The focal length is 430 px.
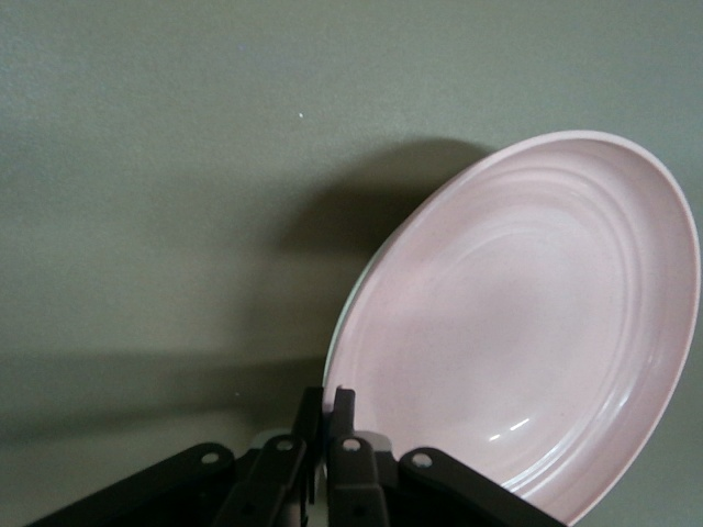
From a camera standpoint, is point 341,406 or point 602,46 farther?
point 602,46

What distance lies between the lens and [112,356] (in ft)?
0.519

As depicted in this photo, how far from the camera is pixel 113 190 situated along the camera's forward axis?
146 mm

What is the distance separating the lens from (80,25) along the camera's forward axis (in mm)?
132

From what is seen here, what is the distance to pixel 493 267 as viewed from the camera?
0.586 ft

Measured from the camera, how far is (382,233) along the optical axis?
0.602 feet

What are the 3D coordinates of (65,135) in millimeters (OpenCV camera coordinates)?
(-95, -43, 138)

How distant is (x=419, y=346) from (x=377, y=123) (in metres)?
0.093

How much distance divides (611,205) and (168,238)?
0.582 feet

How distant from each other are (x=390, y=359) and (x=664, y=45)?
8.27 inches

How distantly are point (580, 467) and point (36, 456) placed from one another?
0.241 m

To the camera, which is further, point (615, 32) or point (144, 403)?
point (615, 32)

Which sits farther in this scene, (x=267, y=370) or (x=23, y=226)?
(x=267, y=370)

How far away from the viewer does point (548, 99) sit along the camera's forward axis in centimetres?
19.7

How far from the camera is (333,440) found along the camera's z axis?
0.403 ft

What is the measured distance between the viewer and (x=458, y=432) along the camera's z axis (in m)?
0.196

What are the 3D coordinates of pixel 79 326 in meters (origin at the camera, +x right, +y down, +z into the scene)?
(-0.099, 0.021, 0.152)

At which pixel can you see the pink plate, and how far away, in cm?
(527, 328), 19.4 cm
